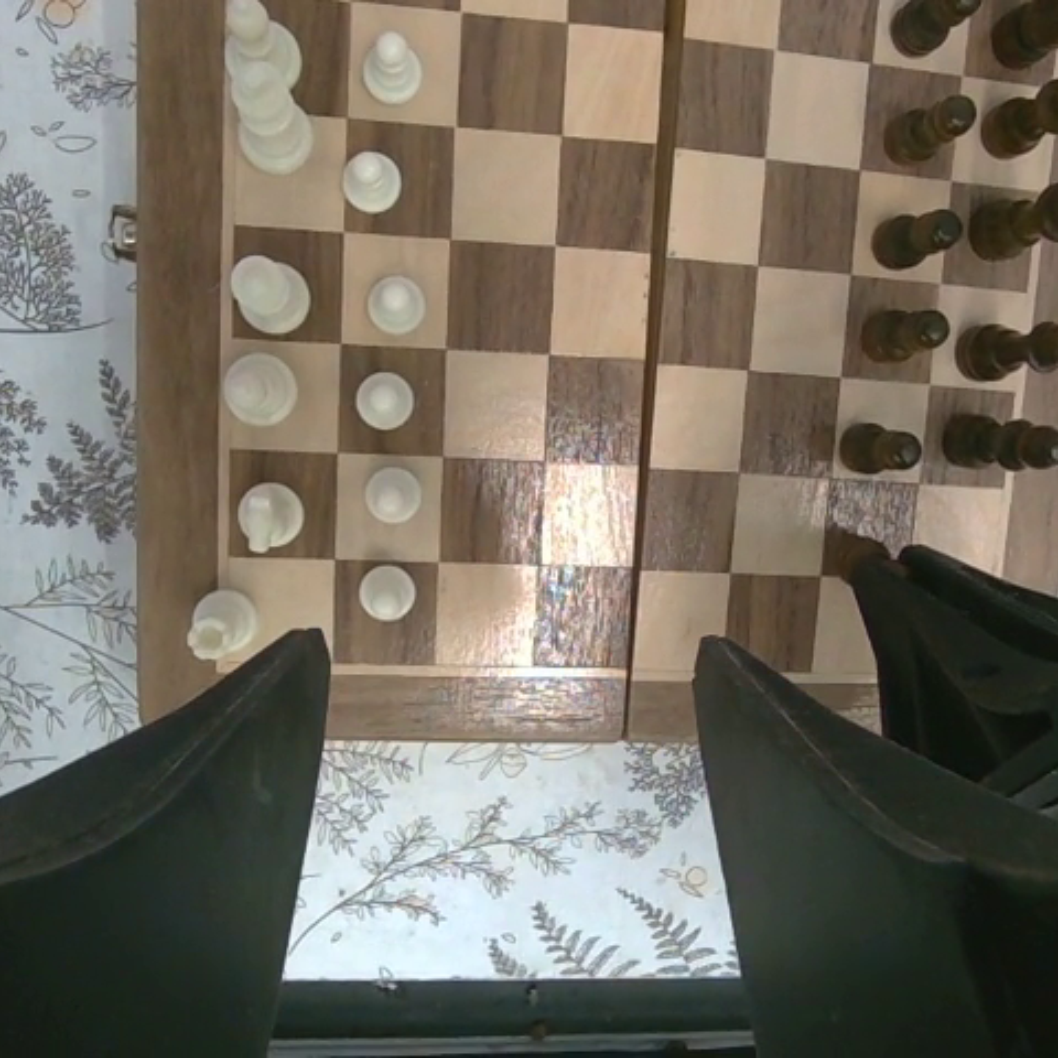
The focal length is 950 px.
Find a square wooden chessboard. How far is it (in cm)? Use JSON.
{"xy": [638, 373], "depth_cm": 27.8}
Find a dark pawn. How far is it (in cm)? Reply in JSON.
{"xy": [911, 236], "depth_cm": 26.6}
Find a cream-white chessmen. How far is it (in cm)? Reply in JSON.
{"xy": [267, 285], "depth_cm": 25.2}
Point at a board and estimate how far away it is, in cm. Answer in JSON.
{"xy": [794, 82], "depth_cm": 27.3}
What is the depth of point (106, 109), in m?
0.27
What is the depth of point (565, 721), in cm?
28.8
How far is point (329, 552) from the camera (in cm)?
27.2
